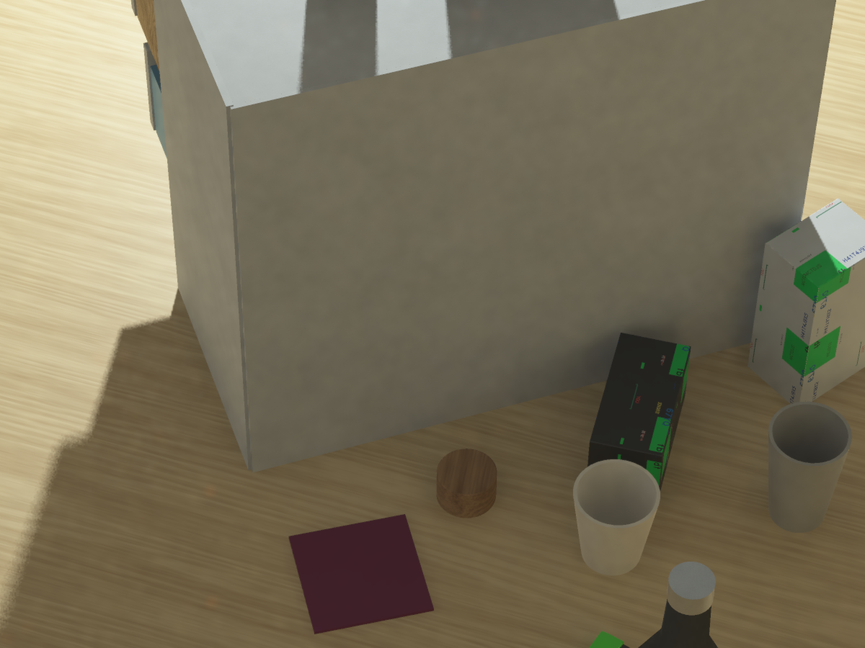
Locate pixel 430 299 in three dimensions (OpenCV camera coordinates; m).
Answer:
(-0.002, -0.021, 2.364)

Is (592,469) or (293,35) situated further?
(592,469)

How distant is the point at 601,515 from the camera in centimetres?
240.2

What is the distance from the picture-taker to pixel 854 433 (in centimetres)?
249.0

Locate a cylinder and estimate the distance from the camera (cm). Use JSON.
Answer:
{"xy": [466, 483], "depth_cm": 240.7}

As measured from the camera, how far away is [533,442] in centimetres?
248.0

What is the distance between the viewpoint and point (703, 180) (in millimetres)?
2370

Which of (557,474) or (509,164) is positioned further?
(557,474)

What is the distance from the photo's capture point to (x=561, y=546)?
2405 mm

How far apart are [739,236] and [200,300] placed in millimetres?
472

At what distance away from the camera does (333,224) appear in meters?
2.26

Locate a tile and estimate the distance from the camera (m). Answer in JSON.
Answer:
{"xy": [360, 574], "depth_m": 2.380}

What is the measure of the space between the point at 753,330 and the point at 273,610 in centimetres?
49.7

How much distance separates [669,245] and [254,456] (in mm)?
398

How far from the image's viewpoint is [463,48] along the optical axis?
7.126 feet

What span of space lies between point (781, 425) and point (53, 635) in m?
0.63

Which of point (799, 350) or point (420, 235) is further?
point (799, 350)

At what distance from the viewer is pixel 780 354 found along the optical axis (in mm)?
2485

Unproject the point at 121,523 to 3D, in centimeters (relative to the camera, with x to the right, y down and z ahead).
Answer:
(-26.4, 17.0, 241.6)
